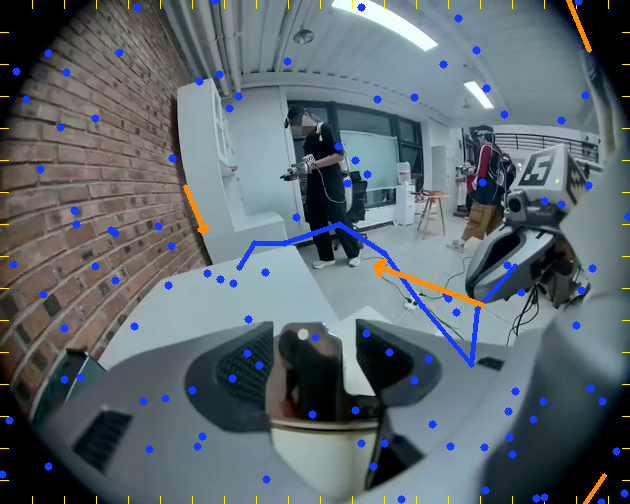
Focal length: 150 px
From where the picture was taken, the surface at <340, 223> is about 1.60 m away.
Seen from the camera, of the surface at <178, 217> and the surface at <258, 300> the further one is the surface at <178, 217>.
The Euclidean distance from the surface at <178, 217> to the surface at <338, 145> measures 1.42 m.
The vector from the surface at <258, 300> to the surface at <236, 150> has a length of 2.43 m.
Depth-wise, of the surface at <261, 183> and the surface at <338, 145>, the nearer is the surface at <338, 145>.
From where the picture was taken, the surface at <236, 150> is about 1.79 m away.
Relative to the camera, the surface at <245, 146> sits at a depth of 1.82 m.
